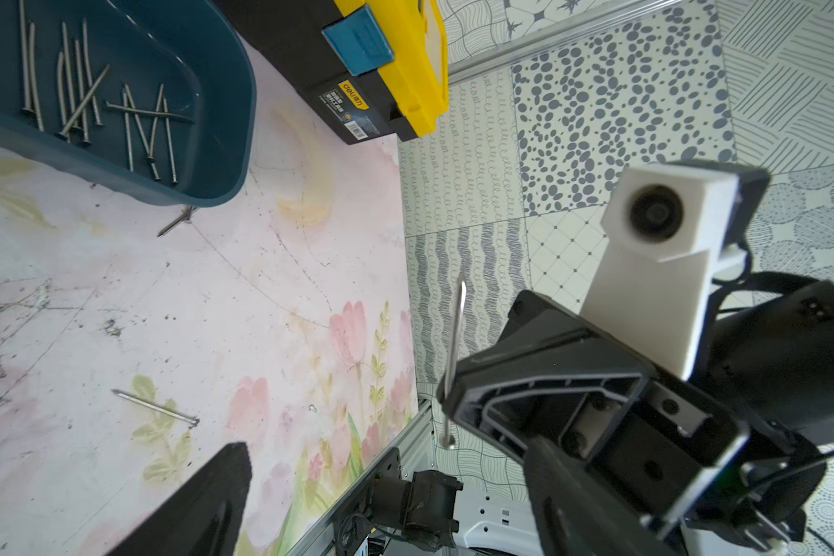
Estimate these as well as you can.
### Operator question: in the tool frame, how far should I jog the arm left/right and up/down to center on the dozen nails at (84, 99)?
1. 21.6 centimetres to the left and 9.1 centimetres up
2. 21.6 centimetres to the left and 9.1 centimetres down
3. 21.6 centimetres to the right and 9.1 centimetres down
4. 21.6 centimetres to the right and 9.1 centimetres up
1. 21.6 centimetres to the left and 9.1 centimetres up

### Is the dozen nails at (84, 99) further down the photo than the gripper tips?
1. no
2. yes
1. no

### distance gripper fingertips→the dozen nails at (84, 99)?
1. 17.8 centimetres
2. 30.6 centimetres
2. 30.6 centimetres

